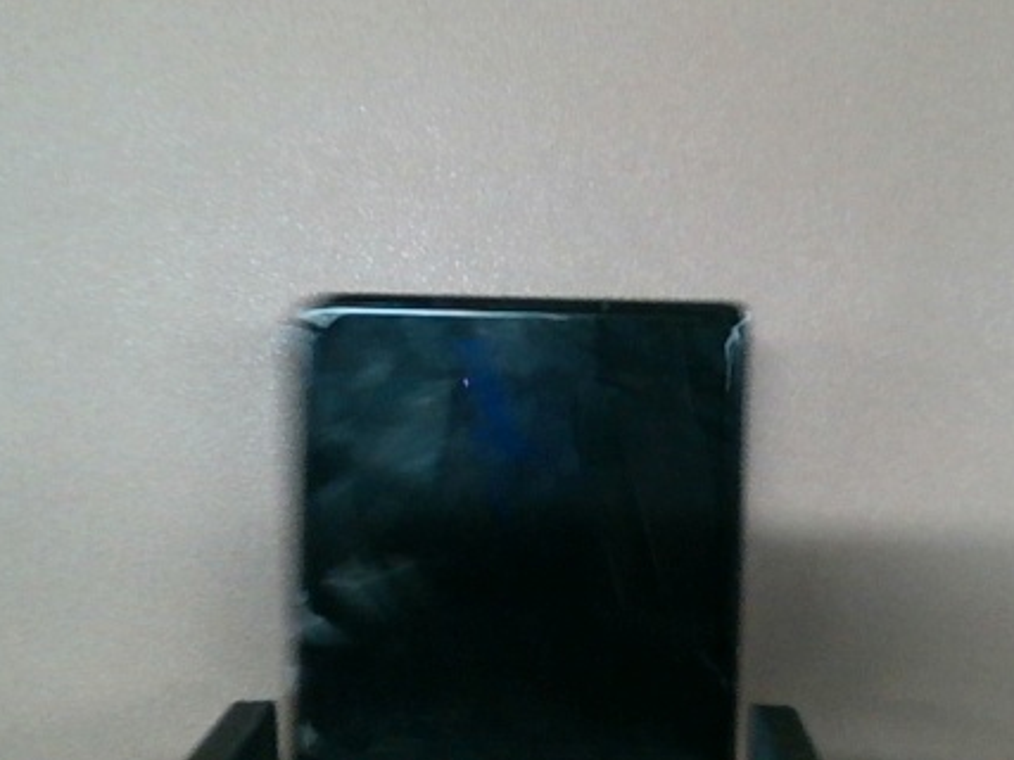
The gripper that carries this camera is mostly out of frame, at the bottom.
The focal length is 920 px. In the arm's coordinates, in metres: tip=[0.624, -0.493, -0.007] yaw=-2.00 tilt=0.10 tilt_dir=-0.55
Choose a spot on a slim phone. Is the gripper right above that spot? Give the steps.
Slim phone: at (521, 618)
Spot straight below the gripper: (514, 736)
Gap right in the picture ≈ 0.003 m
Gap up in the picture ≈ 0.027 m
Picture right, in the arm's axes = (cos(yaw), sin(yaw)) = (cos(-2.00), sin(-2.00)) = (-0.416, -0.909)
Picture up, in the arm's axes = (-sin(yaw), cos(yaw)) = (0.909, -0.416)
Move = gap right × picture right + gap up × picture up = 0.003 × (-0.416, -0.909) + 0.027 × (0.909, -0.416) = (0.023, -0.014) m
New position = tip + move = (0.624, -0.493) + (0.023, -0.014) = (0.647, -0.507) m
Length of the move = √(0.023² + (-0.014)²) = 0.027 m
Lined up (within 0.02 m)? 0.027 ≥ 0.02, so no
